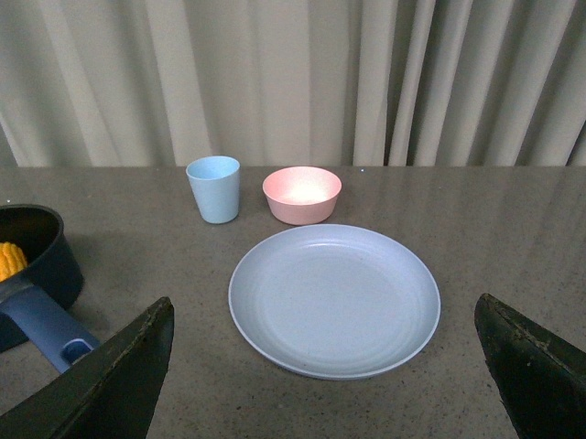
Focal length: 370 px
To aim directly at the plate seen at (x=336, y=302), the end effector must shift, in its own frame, down.
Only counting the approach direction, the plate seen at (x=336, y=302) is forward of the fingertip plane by 22.7 cm.
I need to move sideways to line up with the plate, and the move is 3.8 cm to the right.
